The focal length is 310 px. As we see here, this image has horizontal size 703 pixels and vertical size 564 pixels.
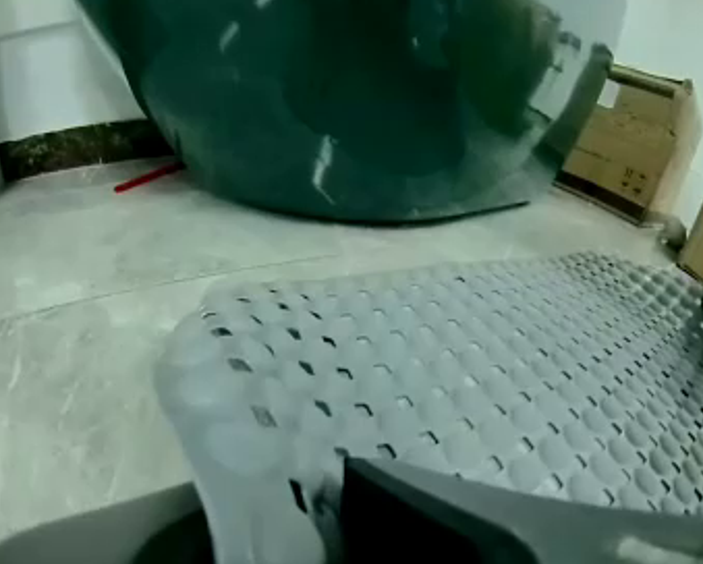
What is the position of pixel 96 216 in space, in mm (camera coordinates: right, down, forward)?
(-347, -97, 347)

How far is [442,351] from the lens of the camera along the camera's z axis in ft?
0.605

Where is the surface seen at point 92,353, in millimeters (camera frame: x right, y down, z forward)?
(-174, 47, 166)

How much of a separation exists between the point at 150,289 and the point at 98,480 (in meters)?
0.166

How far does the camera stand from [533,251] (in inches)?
17.41

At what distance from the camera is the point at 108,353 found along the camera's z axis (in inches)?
6.65

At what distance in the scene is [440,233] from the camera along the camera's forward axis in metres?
0.430

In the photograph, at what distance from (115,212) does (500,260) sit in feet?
1.697

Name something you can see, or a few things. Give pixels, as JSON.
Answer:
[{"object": "mat", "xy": [523, 376]}]

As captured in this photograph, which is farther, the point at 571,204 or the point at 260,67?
the point at 571,204

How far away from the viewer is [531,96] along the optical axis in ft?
1.223

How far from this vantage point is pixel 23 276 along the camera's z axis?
0.217m

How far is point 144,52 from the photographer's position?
0.255 metres

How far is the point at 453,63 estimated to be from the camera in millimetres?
276

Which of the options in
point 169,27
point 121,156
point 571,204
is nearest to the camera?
point 169,27

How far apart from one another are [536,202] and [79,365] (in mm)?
927

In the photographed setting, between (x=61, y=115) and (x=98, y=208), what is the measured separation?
1.367 ft
